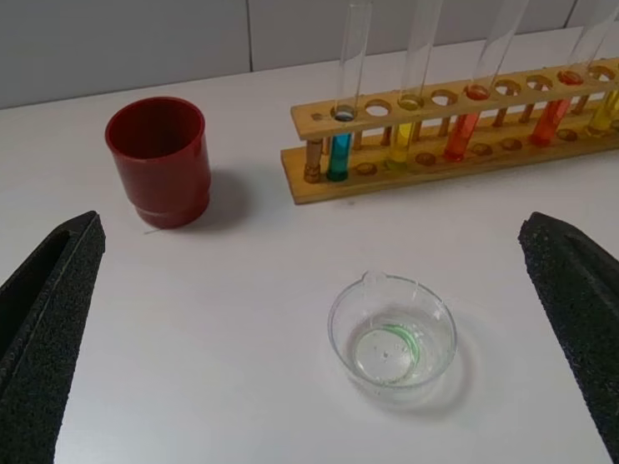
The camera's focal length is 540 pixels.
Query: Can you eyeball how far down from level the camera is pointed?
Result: 52 degrees
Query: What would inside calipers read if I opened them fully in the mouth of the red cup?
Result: 7 centimetres
